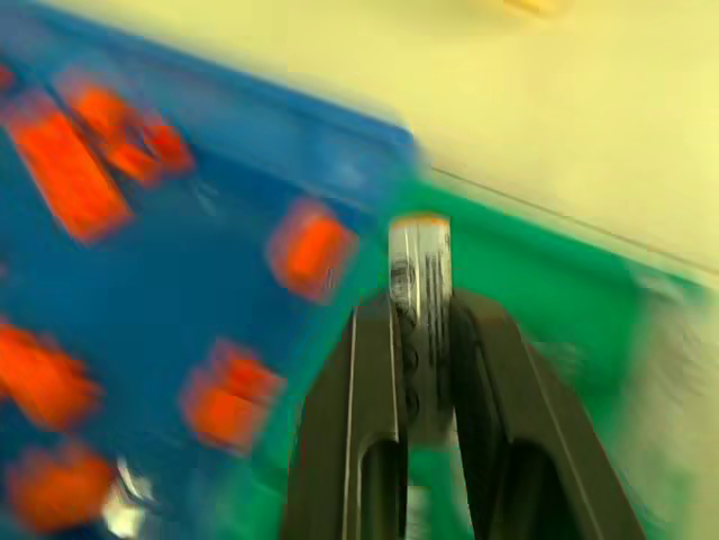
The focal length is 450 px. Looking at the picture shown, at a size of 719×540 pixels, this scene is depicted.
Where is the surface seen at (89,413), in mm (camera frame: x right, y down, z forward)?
(-116, 63, 192)

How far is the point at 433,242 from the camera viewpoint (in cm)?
8.8

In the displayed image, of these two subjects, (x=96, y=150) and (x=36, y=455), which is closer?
(x=36, y=455)

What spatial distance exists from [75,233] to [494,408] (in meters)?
0.244

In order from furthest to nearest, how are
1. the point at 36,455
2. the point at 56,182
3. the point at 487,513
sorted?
the point at 56,182 → the point at 36,455 → the point at 487,513

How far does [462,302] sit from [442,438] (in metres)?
0.025

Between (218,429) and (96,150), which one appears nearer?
(218,429)

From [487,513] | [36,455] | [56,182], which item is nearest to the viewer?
[487,513]

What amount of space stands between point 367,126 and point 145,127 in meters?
0.139

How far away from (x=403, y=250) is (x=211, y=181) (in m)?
0.191

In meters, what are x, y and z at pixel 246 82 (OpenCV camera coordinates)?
(-0.051, -0.090, 0.212)

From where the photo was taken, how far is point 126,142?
0.833 feet

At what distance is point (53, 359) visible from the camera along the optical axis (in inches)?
7.88

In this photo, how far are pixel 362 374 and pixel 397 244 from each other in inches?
1.26

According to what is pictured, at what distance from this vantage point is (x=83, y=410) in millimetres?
192

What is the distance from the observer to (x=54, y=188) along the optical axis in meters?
0.244

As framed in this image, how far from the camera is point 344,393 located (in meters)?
0.063

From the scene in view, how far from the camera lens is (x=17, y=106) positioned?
0.263 m

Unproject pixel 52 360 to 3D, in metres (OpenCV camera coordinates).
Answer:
(-0.137, 0.041, 0.199)

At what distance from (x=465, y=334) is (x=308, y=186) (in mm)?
179

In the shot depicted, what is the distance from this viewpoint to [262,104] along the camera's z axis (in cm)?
21.4

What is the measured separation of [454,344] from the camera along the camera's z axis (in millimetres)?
81

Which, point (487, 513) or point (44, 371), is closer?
point (487, 513)
